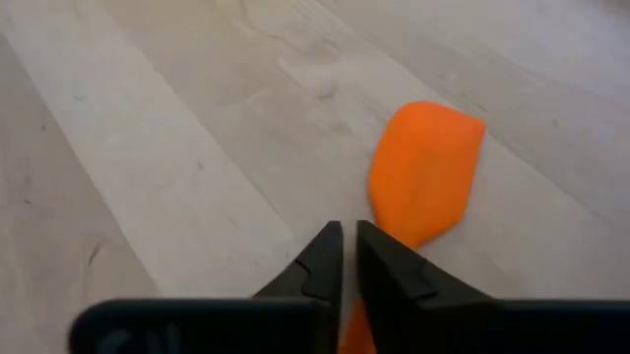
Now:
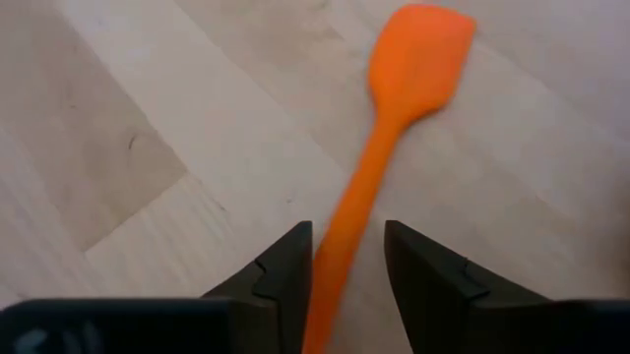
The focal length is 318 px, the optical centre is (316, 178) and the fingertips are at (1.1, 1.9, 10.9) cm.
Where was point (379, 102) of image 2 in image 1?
[382, 221]
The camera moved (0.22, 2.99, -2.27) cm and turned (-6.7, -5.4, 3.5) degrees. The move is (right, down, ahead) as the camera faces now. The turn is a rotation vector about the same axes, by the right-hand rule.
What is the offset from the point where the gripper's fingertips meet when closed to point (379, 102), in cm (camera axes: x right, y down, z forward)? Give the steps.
In image 1: (382, 221)
Lens distortion: small
Corrected for the turn = (382, 221) rotated by (6.7, 5.4, -3.5) degrees = (415, 179)
Parallax in y = 179 - 102 = 77 px
Pixels from centre = 179 - 178 = 1 px
Depth = (focal length × move down - pixels from centre × move ahead) / parallax = (318 × 2.99 - 1 × (-2.27)) / 77 = (950.82 - (-2.27)) / 77 = 953.09 / 77 = 12.4 cm
Right of the camera = (x - centre x) × depth / focal length = (379 - 316) × 12.4 / 318 = 2.5 cm
Down from the camera = (y - centre y) × depth / focal length = (102 - 178) × 12.4 / 318 = -3.0 cm
Offset = (right, down, depth) - fingertips = (2.5, -3.0, 12.4) - (1.1, 1.9, 10.9) = (1.4, -4.9, 1.5) cm
Would the fingertips close on that exact spot? no
